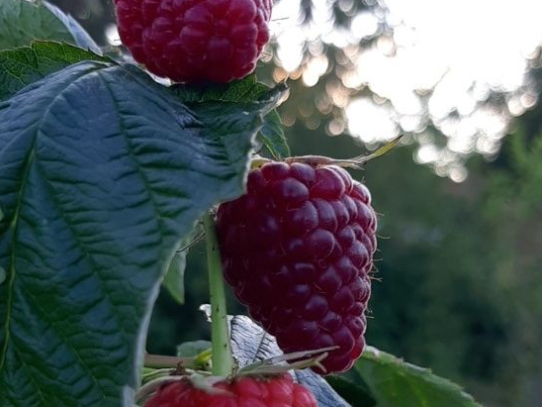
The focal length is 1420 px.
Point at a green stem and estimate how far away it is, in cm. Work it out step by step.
Location: (218, 304)
Edges: (207, 211), (224, 375)
Size in pixels = √((224 - 207)² + (375 - 211)²) = 165 px
Real size ≈ 1.8 cm
Distance = focal length · real size / size in pixels = 1420 · 1.8 / 165 = 15.5 cm
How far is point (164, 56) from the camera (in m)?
0.166
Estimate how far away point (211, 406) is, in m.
0.155
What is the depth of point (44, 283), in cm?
14.0
